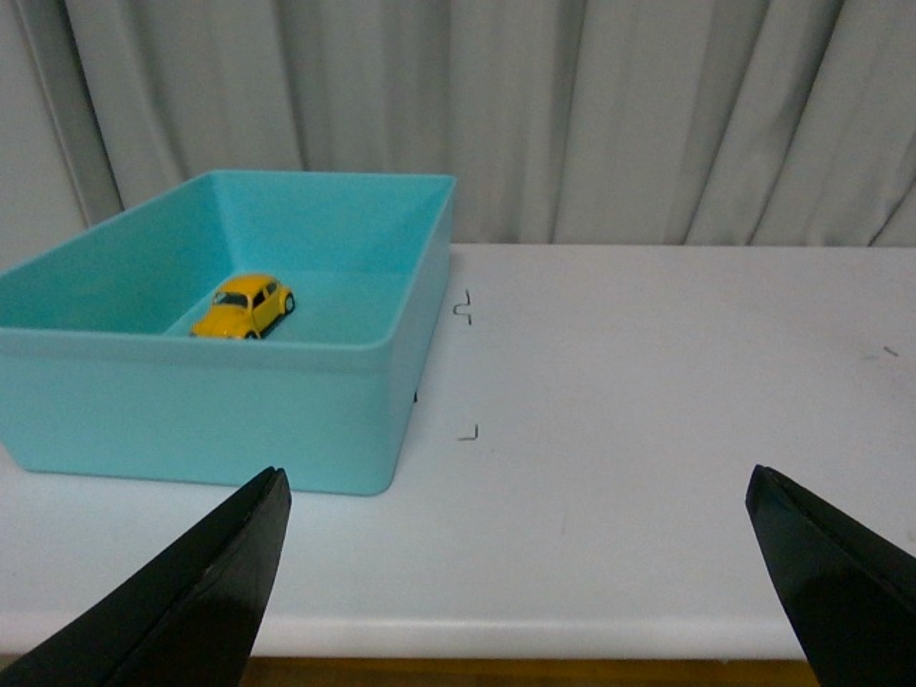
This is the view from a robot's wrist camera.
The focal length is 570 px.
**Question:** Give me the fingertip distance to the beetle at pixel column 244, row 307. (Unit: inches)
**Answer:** 16 in away.

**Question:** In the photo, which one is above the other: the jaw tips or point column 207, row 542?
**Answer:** In the photo, the jaw tips are above point column 207, row 542.

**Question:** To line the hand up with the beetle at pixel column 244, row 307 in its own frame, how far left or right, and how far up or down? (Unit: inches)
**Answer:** Move the gripper 7 in left and 5 in down.

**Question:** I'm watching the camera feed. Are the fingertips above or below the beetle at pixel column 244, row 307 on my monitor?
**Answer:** In the photo, the fingertips are below the beetle at pixel column 244, row 307.

